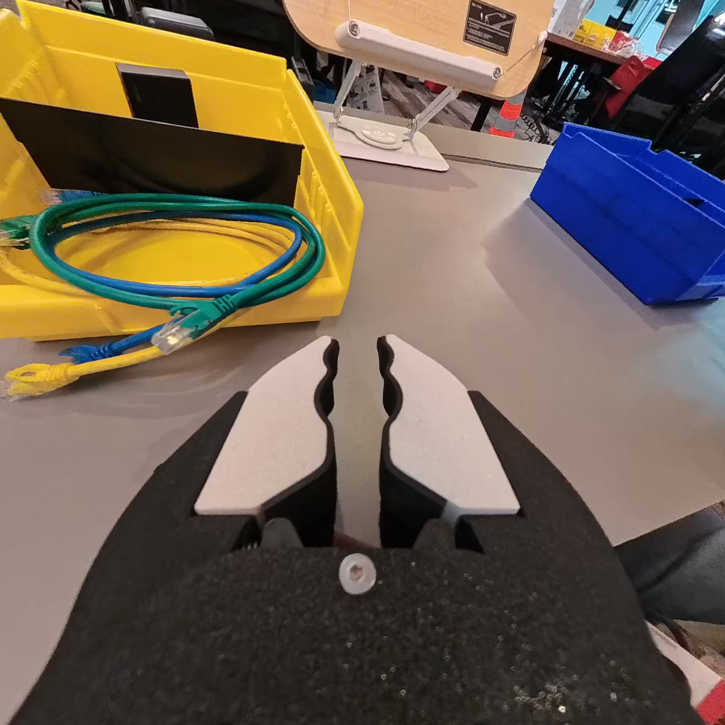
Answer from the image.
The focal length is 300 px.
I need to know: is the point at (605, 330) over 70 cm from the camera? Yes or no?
No

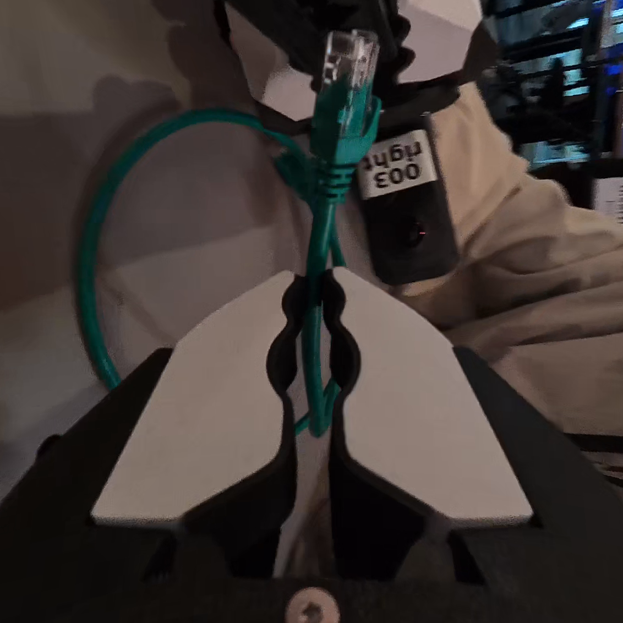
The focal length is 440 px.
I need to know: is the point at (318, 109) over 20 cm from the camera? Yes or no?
No

